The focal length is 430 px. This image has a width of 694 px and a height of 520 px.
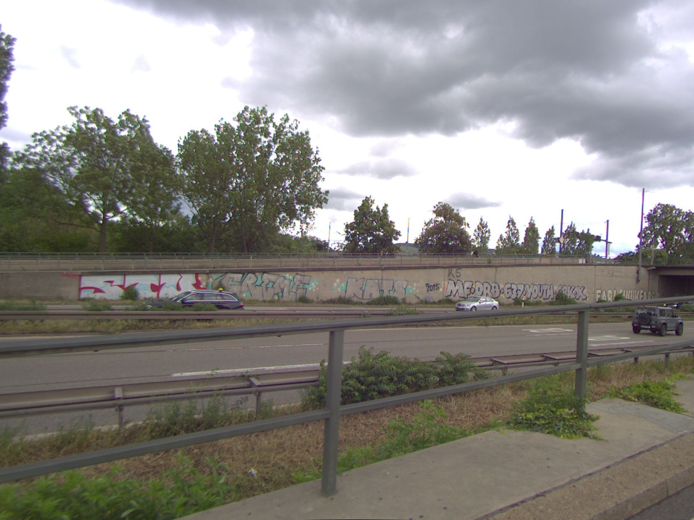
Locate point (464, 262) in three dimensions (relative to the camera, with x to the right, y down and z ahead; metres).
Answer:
(12.91, 0.28, 46.25)

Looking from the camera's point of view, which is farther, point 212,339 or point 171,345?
point 212,339

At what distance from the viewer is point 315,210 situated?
51.2 meters

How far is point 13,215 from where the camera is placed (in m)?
33.2

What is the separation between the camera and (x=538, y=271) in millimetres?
53636

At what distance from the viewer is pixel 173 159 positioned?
4004cm

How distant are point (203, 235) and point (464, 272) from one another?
2967cm

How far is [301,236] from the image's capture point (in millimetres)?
48057

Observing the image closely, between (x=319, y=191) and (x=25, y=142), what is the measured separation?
2706 centimetres

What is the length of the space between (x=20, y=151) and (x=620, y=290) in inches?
3016

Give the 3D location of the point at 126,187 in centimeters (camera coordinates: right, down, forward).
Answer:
(-1941, -612, 3836)

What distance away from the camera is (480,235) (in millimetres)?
64202

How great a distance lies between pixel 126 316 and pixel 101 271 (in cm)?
1445

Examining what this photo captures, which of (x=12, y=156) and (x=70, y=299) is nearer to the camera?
(x=70, y=299)

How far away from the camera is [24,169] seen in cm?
3484

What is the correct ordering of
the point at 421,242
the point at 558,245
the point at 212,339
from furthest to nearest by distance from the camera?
1. the point at 558,245
2. the point at 421,242
3. the point at 212,339

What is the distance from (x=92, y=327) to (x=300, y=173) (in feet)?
122

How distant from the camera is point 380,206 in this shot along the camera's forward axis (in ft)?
173

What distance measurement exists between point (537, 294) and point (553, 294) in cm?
346

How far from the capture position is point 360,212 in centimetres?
5171

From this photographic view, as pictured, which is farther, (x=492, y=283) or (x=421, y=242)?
(x=421, y=242)

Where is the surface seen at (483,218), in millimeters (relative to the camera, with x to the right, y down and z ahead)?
(23647, -6866, 73119)

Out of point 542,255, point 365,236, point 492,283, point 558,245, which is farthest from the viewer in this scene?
point 558,245
